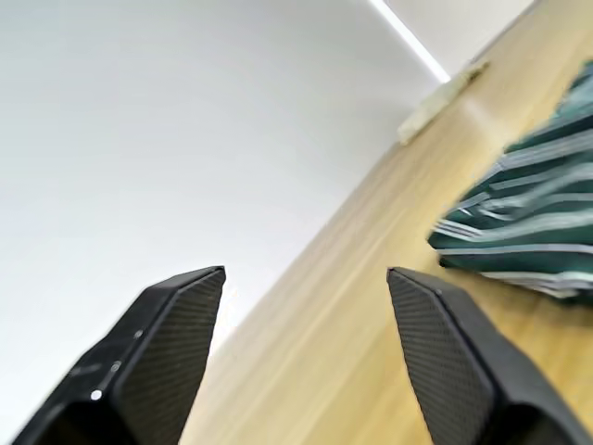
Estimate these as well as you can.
In the real scene, point x=178, y=405 and the striped shirt seen at x=527, y=231 are separated by 17.7 cm, point to point.
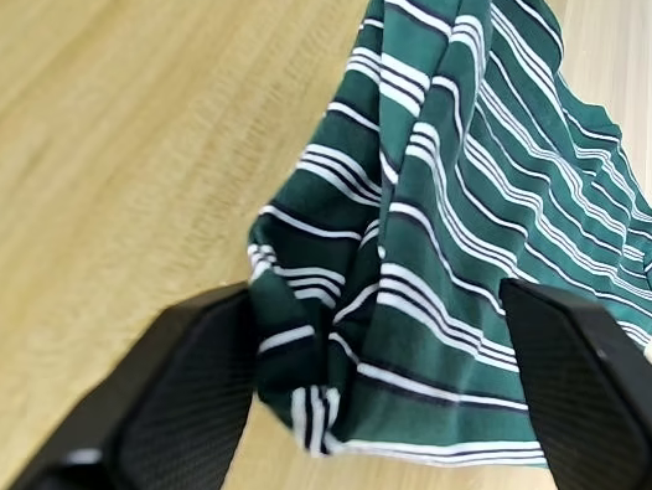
In the real scene, point x=482, y=138 and point x=8, y=443 are separated by 21.3 cm, point to point.
